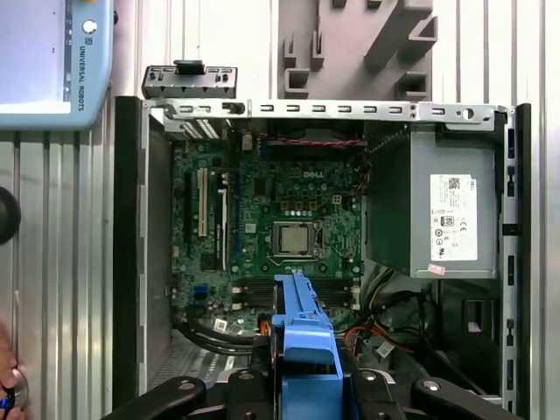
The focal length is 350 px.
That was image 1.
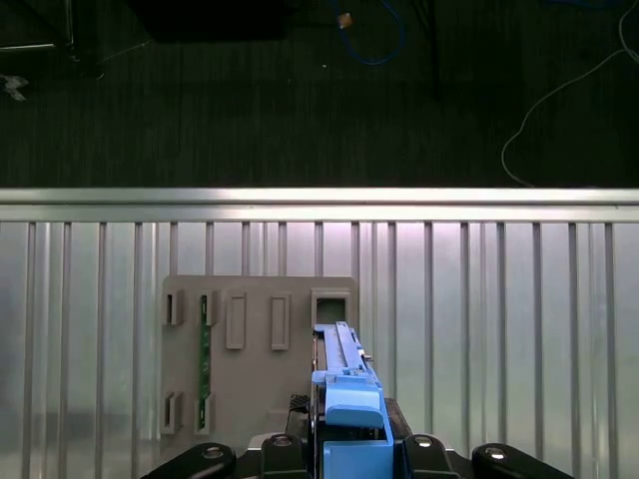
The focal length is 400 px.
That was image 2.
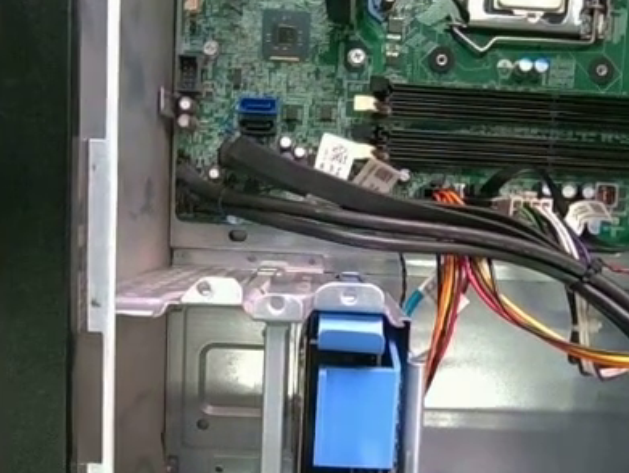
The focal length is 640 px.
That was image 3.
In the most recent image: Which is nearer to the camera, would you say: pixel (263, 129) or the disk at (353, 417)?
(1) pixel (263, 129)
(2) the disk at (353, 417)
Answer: 2
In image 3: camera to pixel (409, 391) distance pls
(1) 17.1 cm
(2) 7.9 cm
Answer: 1
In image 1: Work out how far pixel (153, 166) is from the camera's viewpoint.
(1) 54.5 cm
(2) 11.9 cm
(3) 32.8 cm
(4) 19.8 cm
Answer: 3
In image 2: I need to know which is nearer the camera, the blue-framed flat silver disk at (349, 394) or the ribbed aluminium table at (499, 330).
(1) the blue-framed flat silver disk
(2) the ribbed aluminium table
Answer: 1
